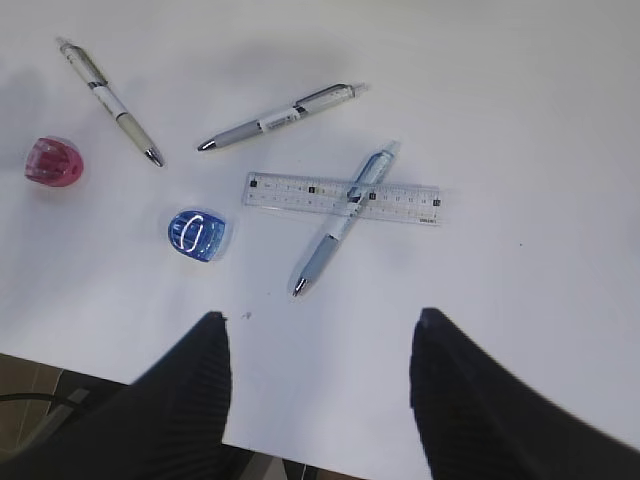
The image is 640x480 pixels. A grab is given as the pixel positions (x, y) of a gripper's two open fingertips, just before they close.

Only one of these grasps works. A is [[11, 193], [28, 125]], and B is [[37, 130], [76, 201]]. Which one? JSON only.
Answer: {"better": "B", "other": "misses"}

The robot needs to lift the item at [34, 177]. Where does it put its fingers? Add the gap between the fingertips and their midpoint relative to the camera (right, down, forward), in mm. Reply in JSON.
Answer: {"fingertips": [[41, 198], [73, 135]], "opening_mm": 59, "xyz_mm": [-220, -46, 413]}

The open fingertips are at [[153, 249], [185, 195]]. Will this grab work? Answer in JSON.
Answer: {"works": false, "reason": "slips"}

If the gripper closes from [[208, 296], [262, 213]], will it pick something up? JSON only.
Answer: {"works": false, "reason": "misses"}

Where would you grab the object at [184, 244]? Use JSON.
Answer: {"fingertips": [[184, 269], [212, 202]]}

